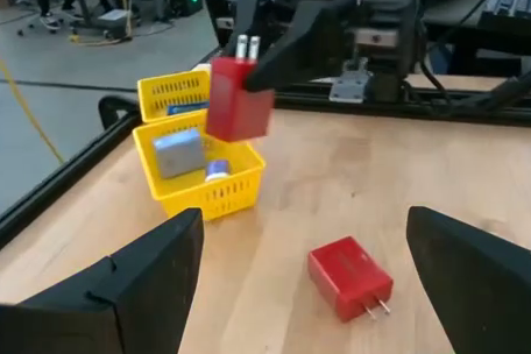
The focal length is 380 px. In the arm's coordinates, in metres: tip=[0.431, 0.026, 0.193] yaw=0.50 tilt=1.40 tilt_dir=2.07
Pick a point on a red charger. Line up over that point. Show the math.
Red charger: at (352, 282)
Where the gripper would land: below the picture
Gap right in the picture: about 0.047 m
Gap up in the picture: about 0.118 m
Picture right, in the arm's axes = (cos(yaw), sin(yaw)) = (cos(0.50), sin(0.50)) = (0.878, 0.479)
Picture up, in the arm's axes = (-sin(yaw), cos(yaw)) = (-0.479, 0.878)
Move = gap right * picture right + gap up * picture up = 0.047 * (0.878, 0.479) + 0.118 * (-0.479, 0.878) = (-0.015, 0.126) m
Target = tip + move = (0.431, 0.026) + (-0.015, 0.126) = (0.416, 0.152) m
Length of the move = sqrt((-0.015)^2 + 0.126^2) = 0.127 m
Lined up before moving (within 0.02 m)? 0.127 >= 0.02, so no
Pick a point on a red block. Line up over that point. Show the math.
Red block: at (240, 108)
Where the gripper would land: below the picture
Gap right in the picture: about -0.031 m
Gap up in the picture: about 0.152 m
Picture right, in the arm's axes = (cos(yaw), sin(yaw)) = (cos(0.50), sin(0.50)) = (0.878, 0.479)
Picture up, in the arm's axes = (-sin(yaw), cos(yaw)) = (-0.479, 0.878)
Move = gap right * picture right + gap up * picture up = -0.031 * (0.878, 0.479) + 0.152 * (-0.479, 0.878) = (-0.100, 0.119) m
Target = tip + move = (0.431, 0.026) + (-0.100, 0.119) = (0.331, 0.145) m
Length of the move = sqrt((-0.100)^2 + 0.119^2) = 0.155 m
Lined up before moving (within 0.02 m)? 0.155 >= 0.02, so no
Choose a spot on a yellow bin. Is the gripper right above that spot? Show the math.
Yellow bin: at (225, 196)
Where the gripper would land: below the picture
Gap right in the picture: about -0.060 m
Gap up in the picture: about 0.225 m
Picture right, in the arm's axes = (cos(yaw), sin(yaw)) = (cos(0.50), sin(0.50)) = (0.878, 0.479)
Picture up, in the arm's axes = (-sin(yaw), cos(yaw)) = (-0.479, 0.878)
Move = gap right * picture right + gap up * picture up = -0.060 * (0.878, 0.479) + 0.225 * (-0.479, 0.878) = (-0.160, 0.169) m
Target = tip + move = (0.431, 0.026) + (-0.160, 0.169) = (0.271, 0.195) m
Length of the move = sqrt((-0.160)^2 + 0.169^2) = 0.233 m
Lined up (within 0.02 m)? 0.233 >= 0.02, so no
